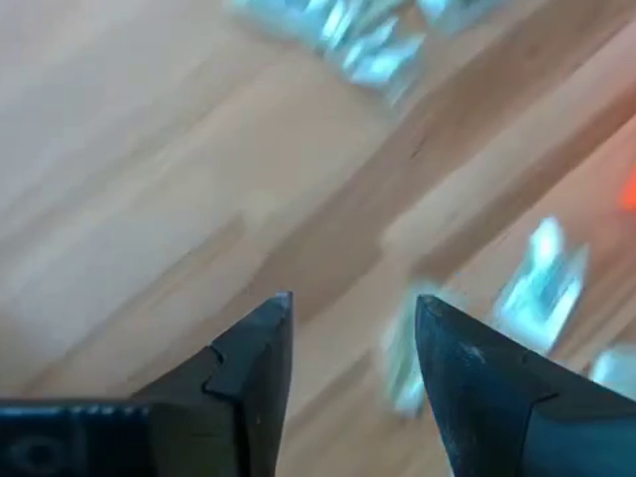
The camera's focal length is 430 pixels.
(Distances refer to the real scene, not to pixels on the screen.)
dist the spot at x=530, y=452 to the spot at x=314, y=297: 6.8 inches
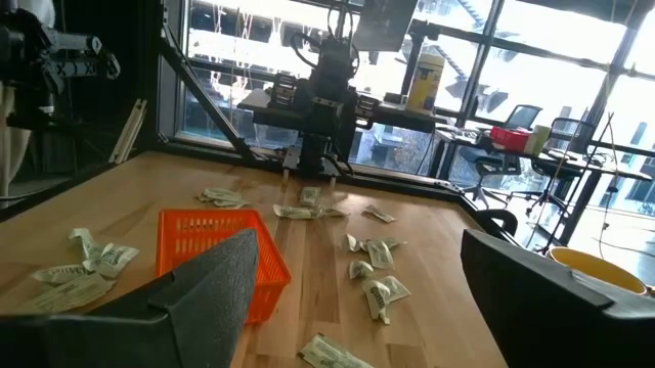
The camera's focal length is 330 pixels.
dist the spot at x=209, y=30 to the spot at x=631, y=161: 148.2 inches
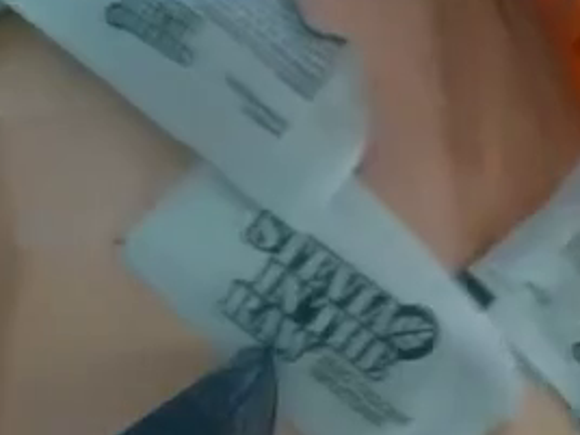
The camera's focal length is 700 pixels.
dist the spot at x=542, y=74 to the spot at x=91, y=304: 3.2 inches
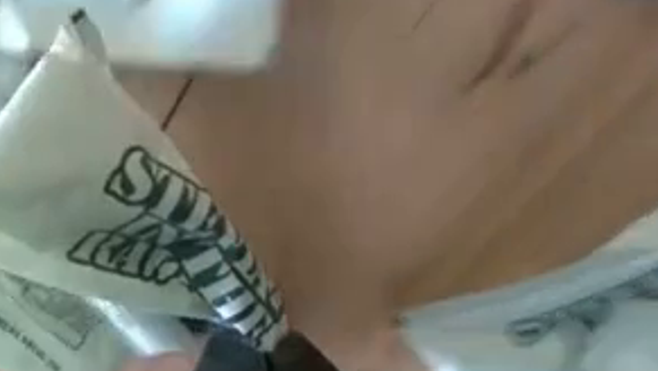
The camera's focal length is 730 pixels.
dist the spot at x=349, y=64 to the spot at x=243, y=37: 0.5 inches
